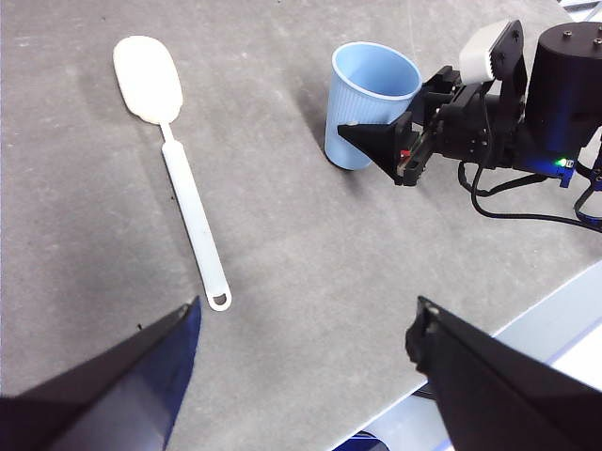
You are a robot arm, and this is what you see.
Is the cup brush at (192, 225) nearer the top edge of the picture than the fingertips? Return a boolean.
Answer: True.
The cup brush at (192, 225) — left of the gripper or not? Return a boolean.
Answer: True
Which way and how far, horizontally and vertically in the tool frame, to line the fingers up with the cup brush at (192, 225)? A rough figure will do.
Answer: 10 centimetres to the left and 6 centimetres down.
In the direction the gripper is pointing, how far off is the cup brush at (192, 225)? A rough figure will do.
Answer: 23 centimetres.
